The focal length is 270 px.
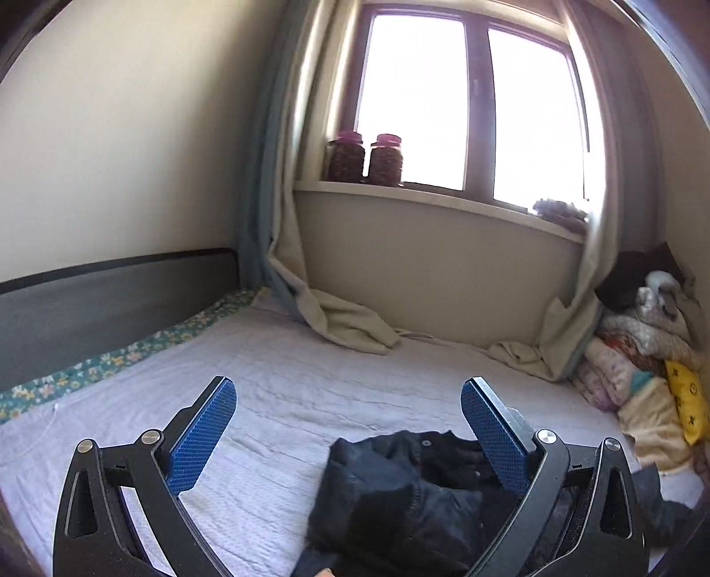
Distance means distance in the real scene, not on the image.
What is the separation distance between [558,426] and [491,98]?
1.324 metres

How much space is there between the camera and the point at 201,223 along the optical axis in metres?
0.880

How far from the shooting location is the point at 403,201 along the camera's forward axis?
3.082 ft

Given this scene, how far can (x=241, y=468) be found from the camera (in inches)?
13.92

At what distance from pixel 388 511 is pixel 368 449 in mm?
141

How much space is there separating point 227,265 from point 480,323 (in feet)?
3.417

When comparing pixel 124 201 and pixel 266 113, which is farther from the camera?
pixel 266 113

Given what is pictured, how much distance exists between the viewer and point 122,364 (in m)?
0.510

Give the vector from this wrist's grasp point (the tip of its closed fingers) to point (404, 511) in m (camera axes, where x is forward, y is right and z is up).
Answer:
(0.093, 0.062, -0.189)

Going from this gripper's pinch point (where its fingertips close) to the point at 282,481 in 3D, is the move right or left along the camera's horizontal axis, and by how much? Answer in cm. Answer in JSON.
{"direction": "left", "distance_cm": 10.0}

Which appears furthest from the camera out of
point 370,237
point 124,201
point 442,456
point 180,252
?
point 370,237

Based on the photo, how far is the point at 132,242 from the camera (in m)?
0.605

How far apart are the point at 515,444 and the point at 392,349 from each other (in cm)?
82.9

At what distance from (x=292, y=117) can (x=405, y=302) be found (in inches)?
32.35

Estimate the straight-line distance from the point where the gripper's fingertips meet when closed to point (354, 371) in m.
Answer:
0.607

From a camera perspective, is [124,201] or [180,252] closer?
[124,201]

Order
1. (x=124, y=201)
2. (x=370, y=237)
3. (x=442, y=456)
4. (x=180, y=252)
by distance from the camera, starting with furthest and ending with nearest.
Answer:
1. (x=370, y=237)
2. (x=180, y=252)
3. (x=124, y=201)
4. (x=442, y=456)

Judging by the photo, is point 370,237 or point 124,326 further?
point 370,237

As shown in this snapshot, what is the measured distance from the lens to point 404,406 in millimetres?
587

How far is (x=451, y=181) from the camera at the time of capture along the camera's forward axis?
1.050m

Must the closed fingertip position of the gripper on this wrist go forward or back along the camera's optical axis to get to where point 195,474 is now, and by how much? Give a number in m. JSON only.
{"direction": "back", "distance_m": 0.062}

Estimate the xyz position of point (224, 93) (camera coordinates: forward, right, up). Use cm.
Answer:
(74.9, -47.4, 80.5)

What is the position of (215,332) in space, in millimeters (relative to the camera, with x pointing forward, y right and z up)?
(798, -420, -99)

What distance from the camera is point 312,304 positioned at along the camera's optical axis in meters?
0.902

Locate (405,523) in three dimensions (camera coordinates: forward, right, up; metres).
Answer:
(0.210, 0.061, -0.233)

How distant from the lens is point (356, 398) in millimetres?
600

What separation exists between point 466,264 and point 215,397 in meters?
0.986
